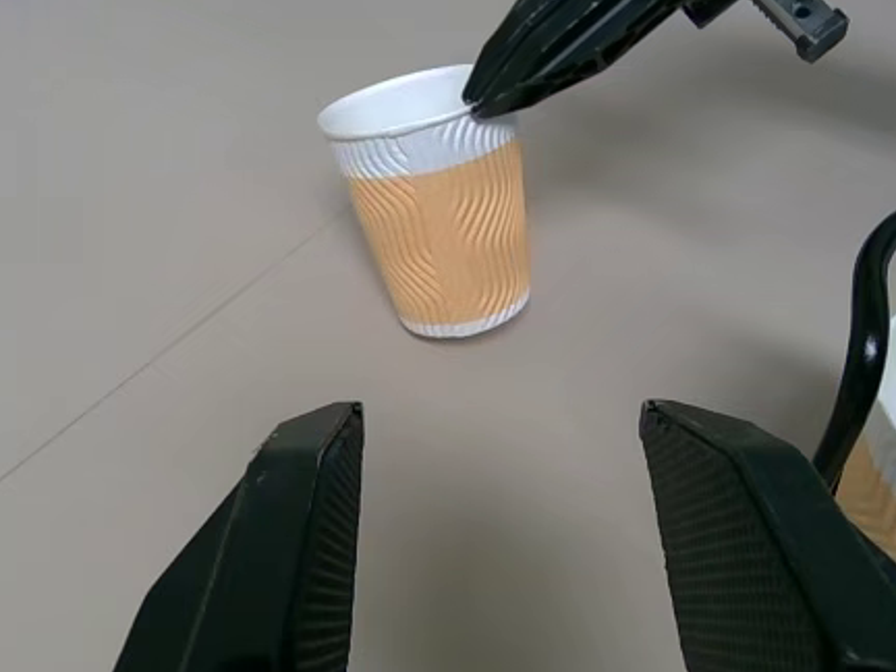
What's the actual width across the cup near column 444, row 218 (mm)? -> ~64 millimeters
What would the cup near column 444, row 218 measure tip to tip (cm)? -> ~10.1 centimeters
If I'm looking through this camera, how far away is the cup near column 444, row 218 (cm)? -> ~28.9 centimeters
